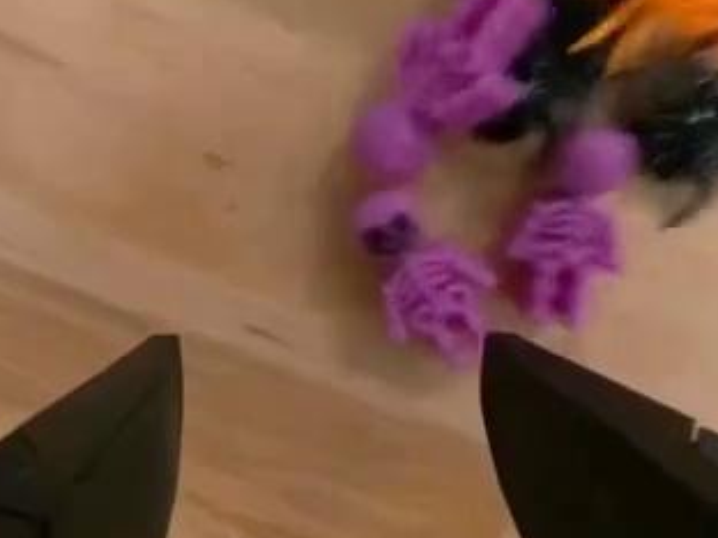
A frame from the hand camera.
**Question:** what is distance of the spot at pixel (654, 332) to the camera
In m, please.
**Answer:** Somewhere near 0.142m.

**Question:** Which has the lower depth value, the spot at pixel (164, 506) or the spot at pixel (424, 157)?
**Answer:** The spot at pixel (164, 506).

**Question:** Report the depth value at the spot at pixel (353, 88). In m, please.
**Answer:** The camera is 0.126m from the spot at pixel (353, 88).

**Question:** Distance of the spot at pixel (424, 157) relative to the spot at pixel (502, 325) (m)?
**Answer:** About 0.035m.

